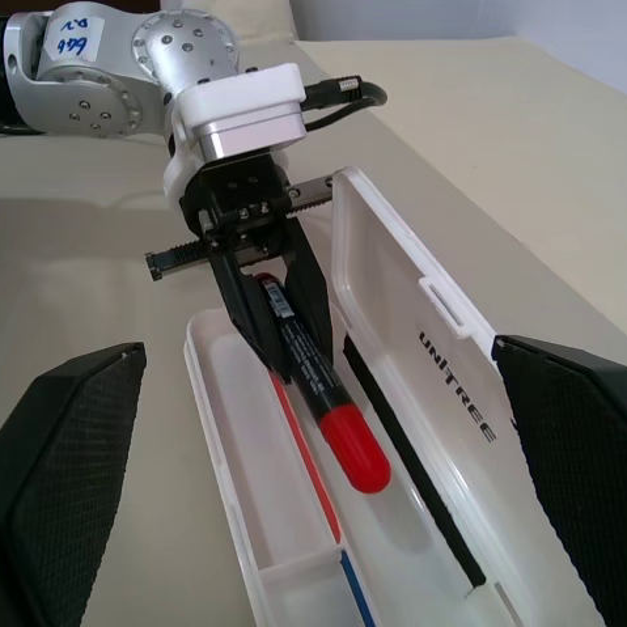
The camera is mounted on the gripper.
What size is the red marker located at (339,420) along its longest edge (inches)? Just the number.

4.2

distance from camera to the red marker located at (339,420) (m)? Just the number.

0.201

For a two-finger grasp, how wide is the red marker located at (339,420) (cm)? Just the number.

1.6

